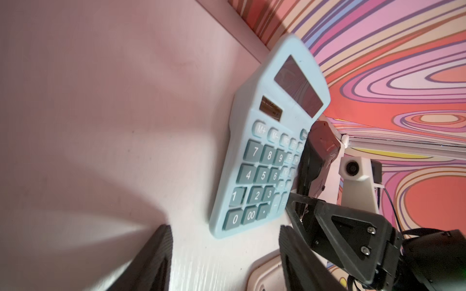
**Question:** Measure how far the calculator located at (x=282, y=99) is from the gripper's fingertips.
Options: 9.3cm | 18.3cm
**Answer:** 9.3cm

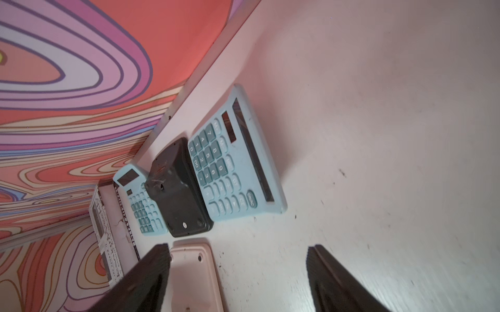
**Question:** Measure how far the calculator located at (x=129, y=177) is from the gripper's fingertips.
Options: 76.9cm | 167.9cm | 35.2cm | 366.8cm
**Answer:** 35.2cm

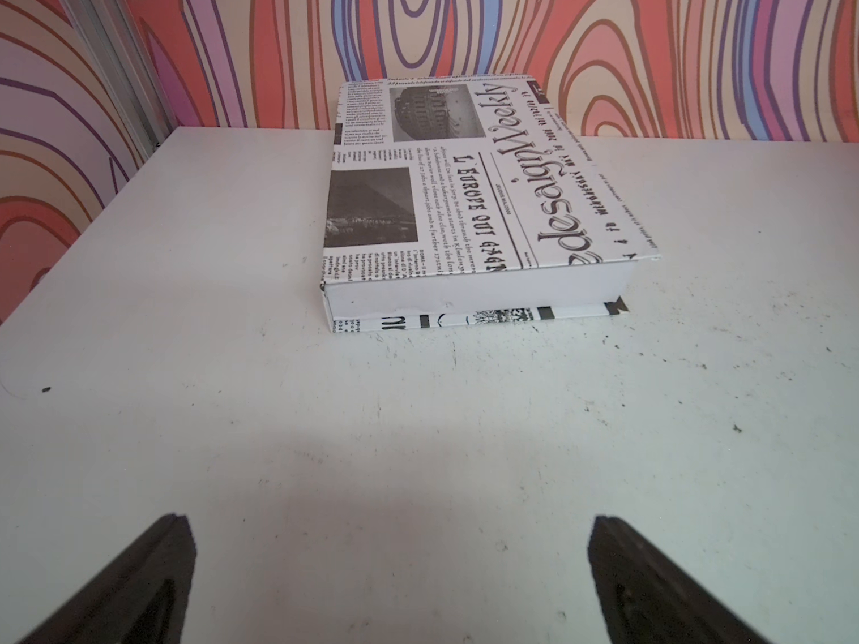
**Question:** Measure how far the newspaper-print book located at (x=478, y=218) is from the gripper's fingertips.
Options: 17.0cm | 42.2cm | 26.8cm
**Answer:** 17.0cm

